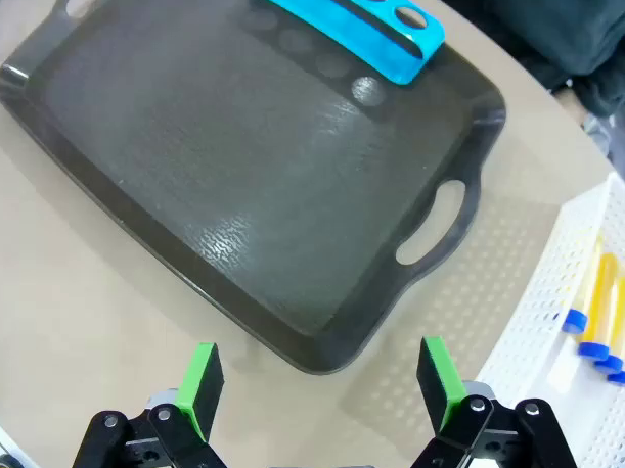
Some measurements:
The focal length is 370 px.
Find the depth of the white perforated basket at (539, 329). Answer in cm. 23.2
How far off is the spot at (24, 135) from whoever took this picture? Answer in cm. 24.7
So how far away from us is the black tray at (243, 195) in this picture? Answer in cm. 26.2
